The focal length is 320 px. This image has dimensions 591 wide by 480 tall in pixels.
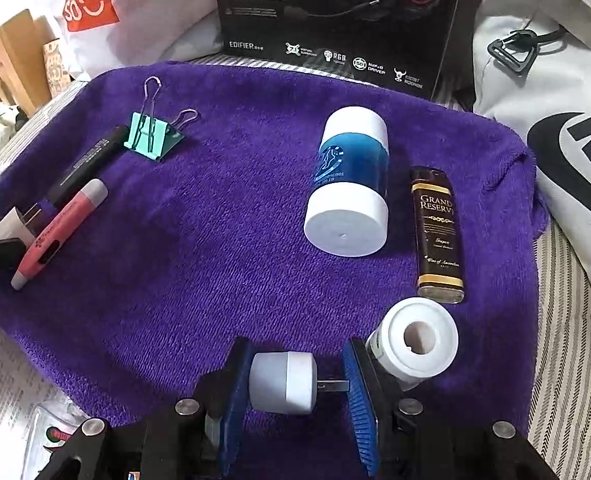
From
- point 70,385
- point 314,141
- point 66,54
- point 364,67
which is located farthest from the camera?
point 66,54

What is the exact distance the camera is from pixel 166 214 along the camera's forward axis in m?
0.165

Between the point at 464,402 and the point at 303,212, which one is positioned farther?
the point at 303,212

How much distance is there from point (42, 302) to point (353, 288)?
0.565ft

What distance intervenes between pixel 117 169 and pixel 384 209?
17.5cm

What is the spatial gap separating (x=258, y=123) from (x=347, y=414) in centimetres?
18.0

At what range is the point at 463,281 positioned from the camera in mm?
132

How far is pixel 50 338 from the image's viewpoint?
4.87 inches

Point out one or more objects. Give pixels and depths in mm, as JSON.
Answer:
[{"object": "small white plug", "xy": [284, 383], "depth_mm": 97}, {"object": "white roll", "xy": [418, 336], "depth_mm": 98}]

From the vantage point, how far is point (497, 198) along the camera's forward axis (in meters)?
0.143

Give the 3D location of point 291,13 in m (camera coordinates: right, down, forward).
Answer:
(-0.004, -0.195, 0.221)

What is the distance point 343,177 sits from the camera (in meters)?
0.129

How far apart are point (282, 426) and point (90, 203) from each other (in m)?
0.166

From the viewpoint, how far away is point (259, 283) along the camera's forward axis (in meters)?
0.141

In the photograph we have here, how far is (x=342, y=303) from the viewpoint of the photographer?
13.5 centimetres

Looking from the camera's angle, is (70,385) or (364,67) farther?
(364,67)

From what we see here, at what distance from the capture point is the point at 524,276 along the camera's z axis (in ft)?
0.350

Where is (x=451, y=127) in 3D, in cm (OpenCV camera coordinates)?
(9.2, -6.9, 16.4)
